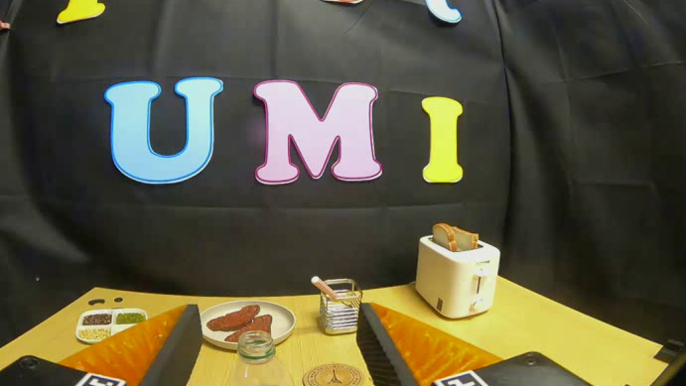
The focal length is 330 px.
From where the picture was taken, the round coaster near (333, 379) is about 17in away.
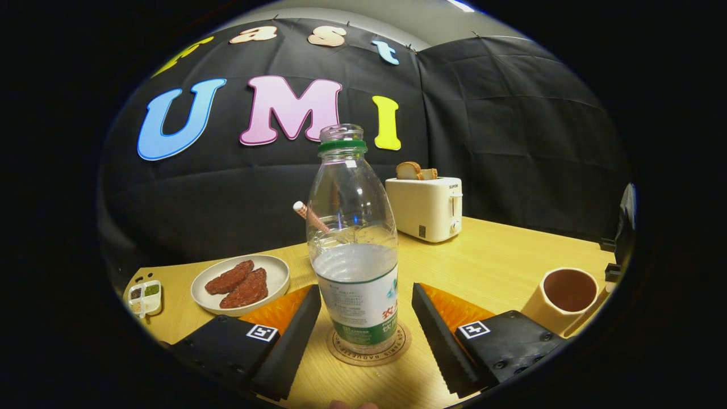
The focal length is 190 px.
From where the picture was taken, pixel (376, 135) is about 27in away.
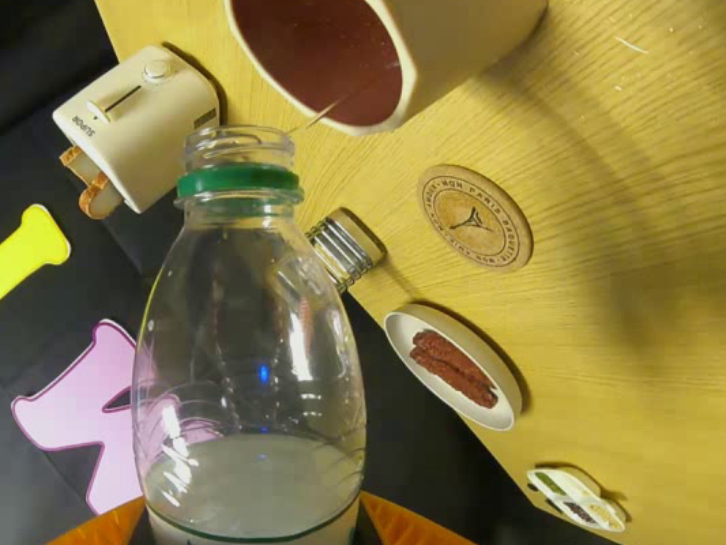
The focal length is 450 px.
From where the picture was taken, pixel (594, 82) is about 7in away.
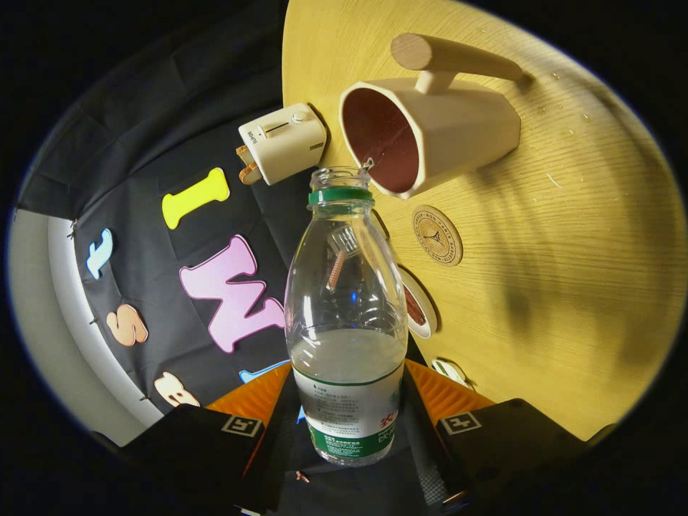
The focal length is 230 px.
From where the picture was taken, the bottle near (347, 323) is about 4in away.
